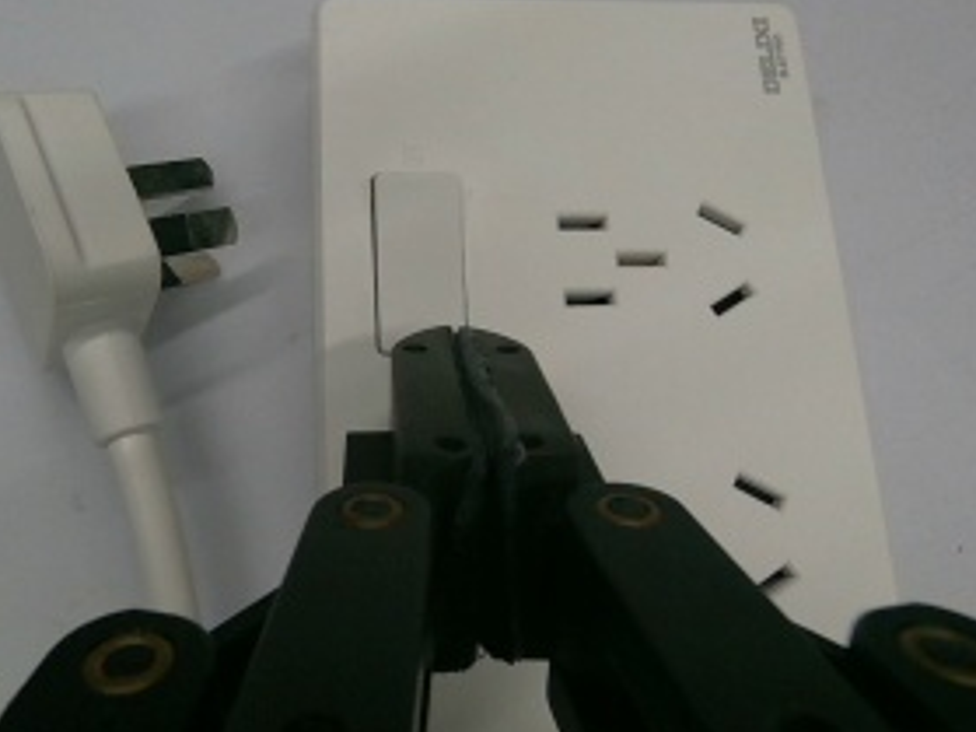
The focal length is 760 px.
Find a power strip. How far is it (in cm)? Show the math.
Position in the image: (575, 204)
Edge pixels: (323, 320), (844, 320)
Apparent span = 844 - 323 = 521 px
Actual span ~ 8.3 cm
Depth = focal length * actual span / apparent span = 760 * 8.3 / 521 = 12.1 cm
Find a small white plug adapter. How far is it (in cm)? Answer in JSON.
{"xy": [75, 239], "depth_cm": 10.5}
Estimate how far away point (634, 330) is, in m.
0.12
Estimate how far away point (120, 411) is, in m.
0.11
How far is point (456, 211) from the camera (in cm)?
12.0
